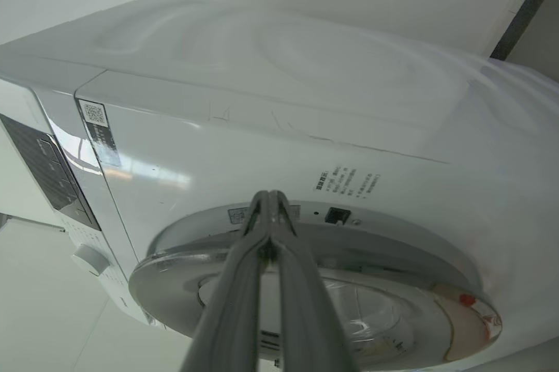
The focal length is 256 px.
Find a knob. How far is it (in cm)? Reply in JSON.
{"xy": [88, 258], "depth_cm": 38.1}
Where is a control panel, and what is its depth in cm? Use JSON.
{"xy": [47, 166], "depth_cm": 26.1}
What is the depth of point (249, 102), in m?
0.226
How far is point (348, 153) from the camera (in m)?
0.196
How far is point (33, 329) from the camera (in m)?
1.240
